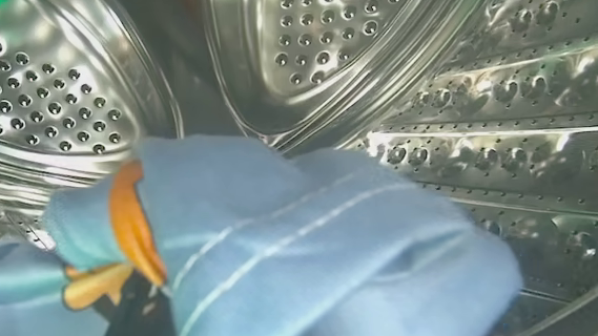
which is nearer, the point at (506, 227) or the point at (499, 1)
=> the point at (506, 227)
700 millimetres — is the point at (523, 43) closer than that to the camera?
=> yes
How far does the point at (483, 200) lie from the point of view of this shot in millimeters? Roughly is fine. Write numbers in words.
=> three hundred eleven millimetres
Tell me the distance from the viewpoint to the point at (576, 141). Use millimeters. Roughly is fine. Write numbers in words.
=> two hundred eighty-one millimetres
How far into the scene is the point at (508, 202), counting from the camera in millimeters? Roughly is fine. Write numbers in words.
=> three hundred millimetres
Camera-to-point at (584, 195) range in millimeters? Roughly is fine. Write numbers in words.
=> two hundred seventy millimetres
